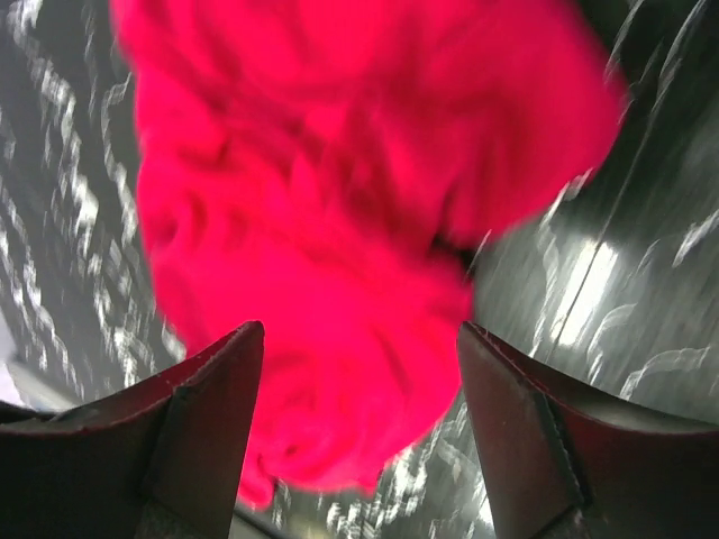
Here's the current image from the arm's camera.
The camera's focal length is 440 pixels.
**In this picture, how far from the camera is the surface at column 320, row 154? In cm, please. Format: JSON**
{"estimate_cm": 21.1}

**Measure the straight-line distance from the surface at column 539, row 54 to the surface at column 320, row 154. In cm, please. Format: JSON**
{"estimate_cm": 10.2}

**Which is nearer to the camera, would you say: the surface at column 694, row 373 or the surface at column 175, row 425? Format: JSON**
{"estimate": "surface at column 175, row 425"}

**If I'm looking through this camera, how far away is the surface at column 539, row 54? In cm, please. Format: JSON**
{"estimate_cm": 15.8}

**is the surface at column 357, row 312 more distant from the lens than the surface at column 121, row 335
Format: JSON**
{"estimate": false}

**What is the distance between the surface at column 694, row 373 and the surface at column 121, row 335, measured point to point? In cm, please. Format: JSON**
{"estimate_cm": 43.3}

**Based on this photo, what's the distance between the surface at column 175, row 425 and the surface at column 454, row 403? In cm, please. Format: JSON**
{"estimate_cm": 19.9}

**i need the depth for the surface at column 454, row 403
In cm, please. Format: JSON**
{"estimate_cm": 25.3}

